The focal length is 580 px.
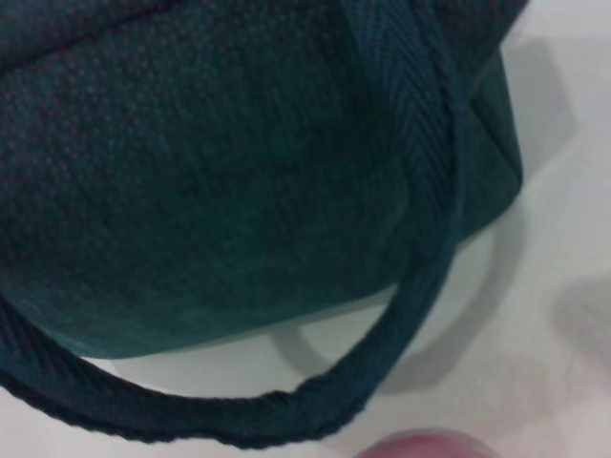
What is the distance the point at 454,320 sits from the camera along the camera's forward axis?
263 mm

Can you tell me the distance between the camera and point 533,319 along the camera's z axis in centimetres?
25.5

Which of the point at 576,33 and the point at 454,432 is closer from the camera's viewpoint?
the point at 454,432

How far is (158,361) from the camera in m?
0.289

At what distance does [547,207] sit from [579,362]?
2.87 inches

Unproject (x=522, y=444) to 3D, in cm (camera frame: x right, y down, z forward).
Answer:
(8.5, 8.6, 23.4)

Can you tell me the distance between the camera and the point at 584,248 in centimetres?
26.1

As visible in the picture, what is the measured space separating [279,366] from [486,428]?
0.096 m

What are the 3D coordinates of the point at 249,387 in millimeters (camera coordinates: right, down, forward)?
(-29, 74, 274)

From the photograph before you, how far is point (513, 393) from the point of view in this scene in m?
0.244

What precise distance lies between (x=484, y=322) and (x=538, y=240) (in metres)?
0.046

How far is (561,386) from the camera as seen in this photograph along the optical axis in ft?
0.792

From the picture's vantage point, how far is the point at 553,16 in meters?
0.326

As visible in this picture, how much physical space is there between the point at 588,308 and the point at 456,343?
0.189ft

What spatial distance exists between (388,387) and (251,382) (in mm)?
65

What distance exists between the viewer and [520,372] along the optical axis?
0.809 feet

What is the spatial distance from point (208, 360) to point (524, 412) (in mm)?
146

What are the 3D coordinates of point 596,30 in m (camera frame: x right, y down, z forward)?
(0.153, -0.108, 0.313)

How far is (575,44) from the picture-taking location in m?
0.315
